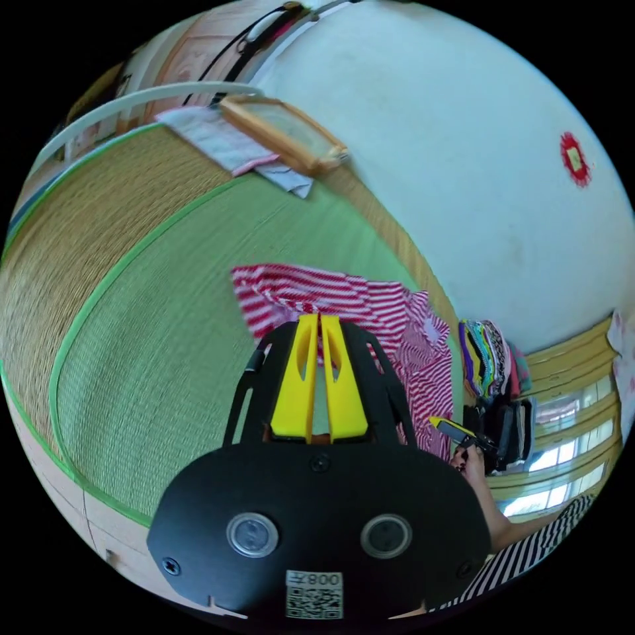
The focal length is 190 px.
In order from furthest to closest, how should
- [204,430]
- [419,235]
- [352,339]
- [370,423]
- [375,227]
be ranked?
[419,235], [375,227], [204,430], [352,339], [370,423]

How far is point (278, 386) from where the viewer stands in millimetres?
77

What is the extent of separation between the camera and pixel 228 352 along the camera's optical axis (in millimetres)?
198

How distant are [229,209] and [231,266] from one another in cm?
11.0

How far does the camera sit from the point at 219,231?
0.226m

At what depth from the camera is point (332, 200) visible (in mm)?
428

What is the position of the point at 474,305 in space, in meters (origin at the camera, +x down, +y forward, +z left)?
(-0.109, 0.882, -0.914)

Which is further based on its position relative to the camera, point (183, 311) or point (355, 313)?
point (355, 313)

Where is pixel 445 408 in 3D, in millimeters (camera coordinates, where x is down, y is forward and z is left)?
(292, 515, -426)

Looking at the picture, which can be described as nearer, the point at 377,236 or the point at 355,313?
the point at 355,313

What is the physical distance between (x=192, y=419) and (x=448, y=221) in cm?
96.3

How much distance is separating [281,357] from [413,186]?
807 mm

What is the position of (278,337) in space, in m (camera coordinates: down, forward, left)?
(0.007, 0.101, 0.024)

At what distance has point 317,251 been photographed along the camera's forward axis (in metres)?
0.336

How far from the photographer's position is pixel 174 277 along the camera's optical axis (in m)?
0.176

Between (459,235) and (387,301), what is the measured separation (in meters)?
0.577

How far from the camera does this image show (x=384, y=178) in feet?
1.852

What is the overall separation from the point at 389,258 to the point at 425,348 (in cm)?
29.4

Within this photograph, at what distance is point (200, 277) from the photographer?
197 millimetres

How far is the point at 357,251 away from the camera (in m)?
0.421

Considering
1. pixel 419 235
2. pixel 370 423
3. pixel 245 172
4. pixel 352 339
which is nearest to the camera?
pixel 370 423

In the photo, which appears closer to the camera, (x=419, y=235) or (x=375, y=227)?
(x=375, y=227)

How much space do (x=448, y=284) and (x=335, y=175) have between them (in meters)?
0.778
